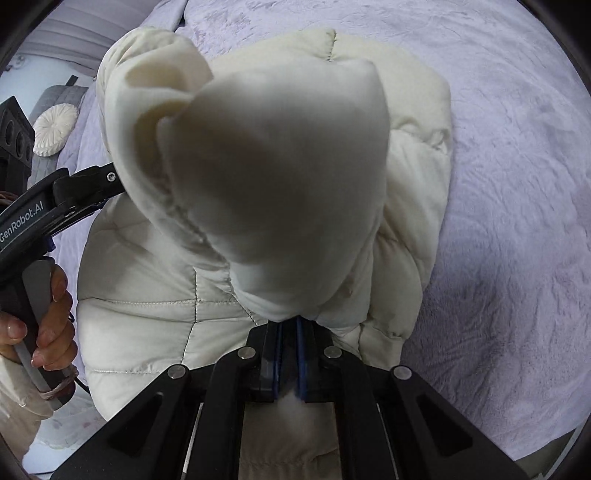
Prompt: How do the surface at (93, 268) and the surface at (274, 306) compare, which is closer to the camera?
(A) the surface at (93, 268)
(B) the surface at (274, 306)
Response: B

Prompt: Camera-wise, the surface at (168, 342) or the surface at (366, 287), which is closer?
(A) the surface at (366, 287)
(B) the surface at (168, 342)
Response: A

Prompt: The surface at (201, 353) nearer to the lens than the surface at (333, 280)?
(A) No
(B) Yes
Response: A

Prompt: Judge whether the surface at (228, 314) lies more than 6 centimetres away from the camera.
(A) No
(B) Yes
Response: B

